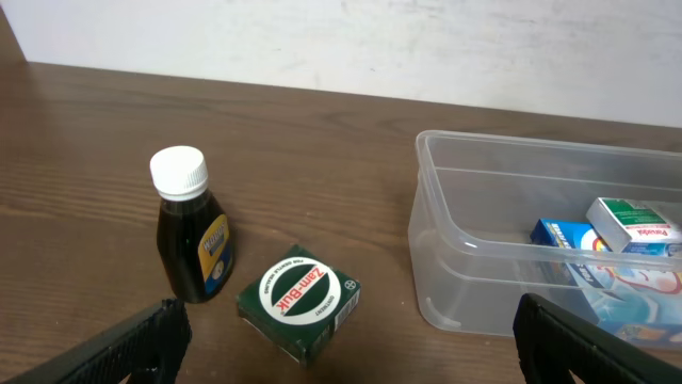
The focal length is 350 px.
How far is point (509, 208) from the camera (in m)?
0.33
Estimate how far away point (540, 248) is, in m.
0.20
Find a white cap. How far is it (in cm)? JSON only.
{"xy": [176, 164], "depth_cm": 20.1}
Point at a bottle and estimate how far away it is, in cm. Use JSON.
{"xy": [195, 246], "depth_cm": 22.0}
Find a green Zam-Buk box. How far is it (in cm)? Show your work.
Pixel: (296, 304)
Edge pixels: (265, 272), (337, 329)
Apparent size = √((337 − 265)² + (329 − 272)²) = 92 px
Real size ≈ 6.4 cm
Distance from the camera = focal length × real size ÷ apparent size = 350 × 6.4 ÷ 92 = 24.3 cm
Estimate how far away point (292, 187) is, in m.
0.37
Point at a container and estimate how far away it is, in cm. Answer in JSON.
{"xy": [501, 181], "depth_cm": 31.0}
